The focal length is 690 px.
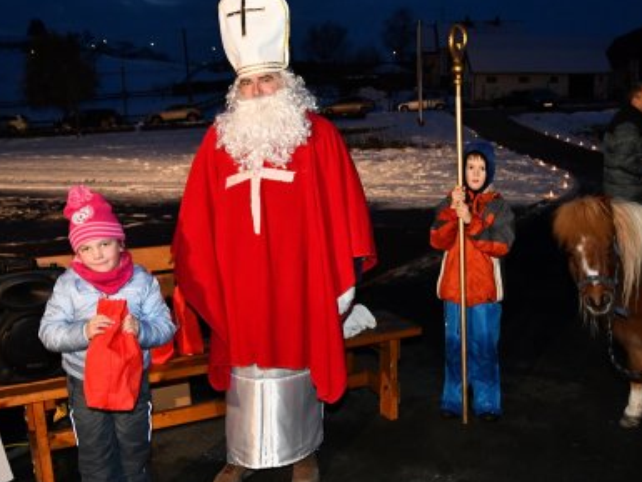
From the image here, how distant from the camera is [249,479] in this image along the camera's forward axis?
4309 mm

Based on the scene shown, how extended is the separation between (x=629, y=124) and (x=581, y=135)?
85.1ft

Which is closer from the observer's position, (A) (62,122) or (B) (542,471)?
(B) (542,471)

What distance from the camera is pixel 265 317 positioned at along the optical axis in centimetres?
395

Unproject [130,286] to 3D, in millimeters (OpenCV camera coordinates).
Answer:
(-920, 222, 3514)

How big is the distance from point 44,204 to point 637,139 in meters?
15.0

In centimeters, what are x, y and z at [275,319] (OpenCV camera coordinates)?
(-25, 45, 400)

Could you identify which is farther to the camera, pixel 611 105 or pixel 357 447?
pixel 611 105

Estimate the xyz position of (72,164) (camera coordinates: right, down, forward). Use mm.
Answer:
(-8968, -2768, 26639)

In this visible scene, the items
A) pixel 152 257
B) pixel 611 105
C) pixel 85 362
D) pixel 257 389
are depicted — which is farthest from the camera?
pixel 611 105

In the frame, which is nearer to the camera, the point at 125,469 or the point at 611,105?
the point at 125,469

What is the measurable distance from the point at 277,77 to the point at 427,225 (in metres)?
9.15

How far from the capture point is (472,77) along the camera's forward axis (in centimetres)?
6049

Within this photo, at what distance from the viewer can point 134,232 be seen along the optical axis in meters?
13.4

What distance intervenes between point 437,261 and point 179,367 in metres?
5.86

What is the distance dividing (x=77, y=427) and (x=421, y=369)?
3175 millimetres

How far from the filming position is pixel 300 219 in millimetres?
3964

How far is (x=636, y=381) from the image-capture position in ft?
14.9

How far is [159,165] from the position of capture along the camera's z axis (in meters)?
25.0

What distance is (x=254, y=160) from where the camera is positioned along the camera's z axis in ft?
12.8

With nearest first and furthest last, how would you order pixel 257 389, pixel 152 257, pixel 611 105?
pixel 257 389 → pixel 152 257 → pixel 611 105

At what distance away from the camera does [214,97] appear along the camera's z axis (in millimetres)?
75469

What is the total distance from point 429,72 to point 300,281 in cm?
7562
